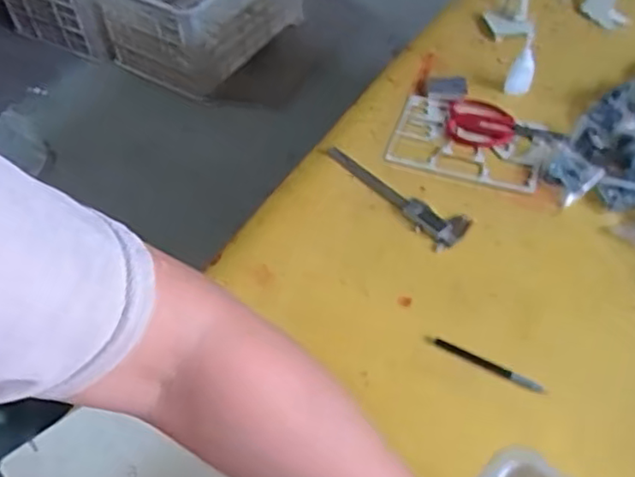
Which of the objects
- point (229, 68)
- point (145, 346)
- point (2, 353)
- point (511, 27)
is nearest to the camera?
point (2, 353)

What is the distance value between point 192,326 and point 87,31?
7.090ft

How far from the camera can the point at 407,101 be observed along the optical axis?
0.983 m

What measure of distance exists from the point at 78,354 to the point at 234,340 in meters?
0.078

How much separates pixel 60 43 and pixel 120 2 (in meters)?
0.382

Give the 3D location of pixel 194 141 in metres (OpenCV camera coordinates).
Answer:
(-0.434, -0.344, 2.342)

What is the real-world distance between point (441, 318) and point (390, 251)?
11.3cm

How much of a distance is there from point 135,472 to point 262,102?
1.751 meters

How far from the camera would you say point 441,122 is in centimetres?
94.8

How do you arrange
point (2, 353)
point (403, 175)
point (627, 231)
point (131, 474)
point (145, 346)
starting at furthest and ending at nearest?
point (403, 175)
point (627, 231)
point (131, 474)
point (145, 346)
point (2, 353)

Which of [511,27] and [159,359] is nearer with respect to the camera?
[159,359]

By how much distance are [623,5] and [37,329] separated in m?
1.194

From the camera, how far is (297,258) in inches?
31.15

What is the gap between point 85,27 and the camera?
2222 mm

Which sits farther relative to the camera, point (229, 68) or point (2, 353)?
point (229, 68)

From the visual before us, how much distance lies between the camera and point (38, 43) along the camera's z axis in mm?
2412

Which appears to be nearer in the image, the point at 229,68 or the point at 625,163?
the point at 625,163

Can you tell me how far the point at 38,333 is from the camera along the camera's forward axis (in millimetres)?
260

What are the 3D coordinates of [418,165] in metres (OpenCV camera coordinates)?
(0.144, -0.102, 0.899)

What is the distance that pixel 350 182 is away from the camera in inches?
35.01

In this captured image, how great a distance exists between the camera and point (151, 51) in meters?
2.183

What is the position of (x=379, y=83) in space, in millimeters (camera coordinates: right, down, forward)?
(102, -251, 1044)

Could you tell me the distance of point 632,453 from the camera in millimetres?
620
